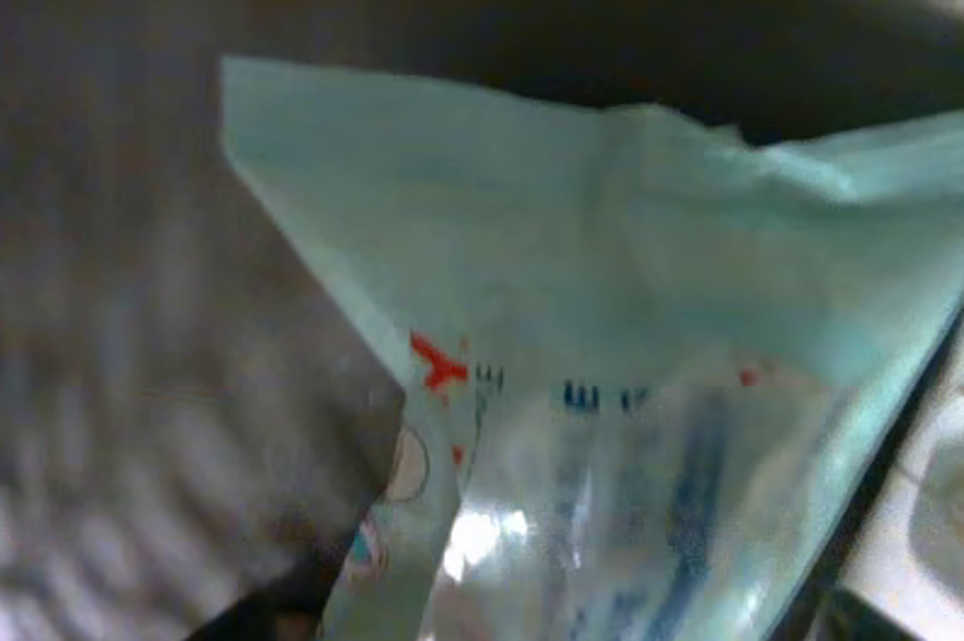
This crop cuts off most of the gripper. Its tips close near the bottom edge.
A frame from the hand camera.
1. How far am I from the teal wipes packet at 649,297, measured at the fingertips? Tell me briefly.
approx 4.3 cm
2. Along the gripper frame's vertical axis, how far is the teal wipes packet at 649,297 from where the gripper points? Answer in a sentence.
Move the gripper 3.8 cm up.
